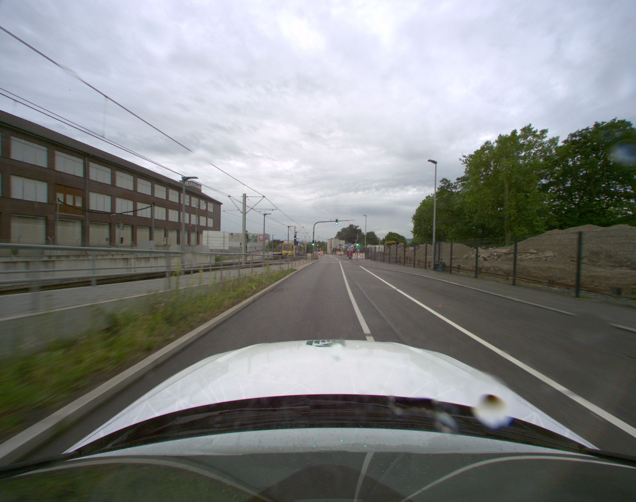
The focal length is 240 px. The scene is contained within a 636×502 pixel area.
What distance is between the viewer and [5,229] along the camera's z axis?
26475 mm

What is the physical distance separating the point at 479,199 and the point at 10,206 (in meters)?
62.0

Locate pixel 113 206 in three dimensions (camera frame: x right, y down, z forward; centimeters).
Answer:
(-3411, -690, 3882)

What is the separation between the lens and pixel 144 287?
18.5 ft

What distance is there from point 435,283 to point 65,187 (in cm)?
4629

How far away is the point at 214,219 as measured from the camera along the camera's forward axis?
71.8 m

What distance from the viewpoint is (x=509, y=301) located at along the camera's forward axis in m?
7.09

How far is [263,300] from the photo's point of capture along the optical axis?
7.39 metres

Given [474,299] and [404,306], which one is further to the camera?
[474,299]

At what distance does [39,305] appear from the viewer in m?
3.53

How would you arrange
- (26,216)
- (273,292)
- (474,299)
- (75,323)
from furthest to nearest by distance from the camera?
(26,216)
(273,292)
(474,299)
(75,323)

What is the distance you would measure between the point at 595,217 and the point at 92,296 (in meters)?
55.9

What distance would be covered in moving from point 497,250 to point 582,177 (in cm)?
3308

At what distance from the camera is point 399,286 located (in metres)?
9.66

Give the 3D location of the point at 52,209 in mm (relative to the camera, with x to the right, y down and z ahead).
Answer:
(-34802, -5094, 30625)

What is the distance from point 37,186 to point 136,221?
14.3 meters

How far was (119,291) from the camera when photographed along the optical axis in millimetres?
5010

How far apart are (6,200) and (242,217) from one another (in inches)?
1071

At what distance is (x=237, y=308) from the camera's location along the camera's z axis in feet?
19.8

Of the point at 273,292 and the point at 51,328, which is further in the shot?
the point at 273,292

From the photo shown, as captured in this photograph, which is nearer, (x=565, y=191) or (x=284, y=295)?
(x=284, y=295)

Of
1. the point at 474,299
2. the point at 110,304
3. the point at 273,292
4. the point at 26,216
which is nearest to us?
the point at 110,304

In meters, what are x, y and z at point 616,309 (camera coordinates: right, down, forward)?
(7.41, 1.48, 6.00)
